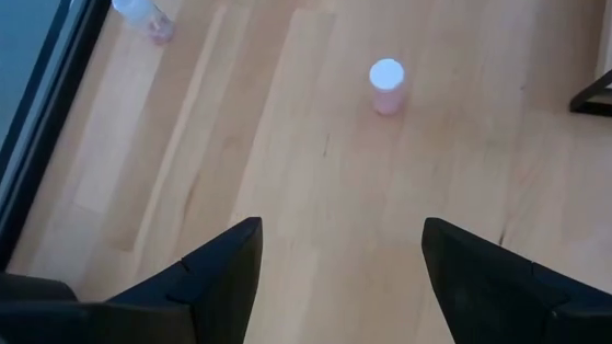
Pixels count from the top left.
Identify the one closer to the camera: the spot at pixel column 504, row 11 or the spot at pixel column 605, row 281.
spot at pixel column 605, row 281
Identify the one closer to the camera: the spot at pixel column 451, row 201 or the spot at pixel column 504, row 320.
spot at pixel column 504, row 320
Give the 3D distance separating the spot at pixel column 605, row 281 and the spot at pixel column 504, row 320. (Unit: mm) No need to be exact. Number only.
284
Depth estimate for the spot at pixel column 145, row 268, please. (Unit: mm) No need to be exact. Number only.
354
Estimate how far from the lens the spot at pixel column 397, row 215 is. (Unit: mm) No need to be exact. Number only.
313
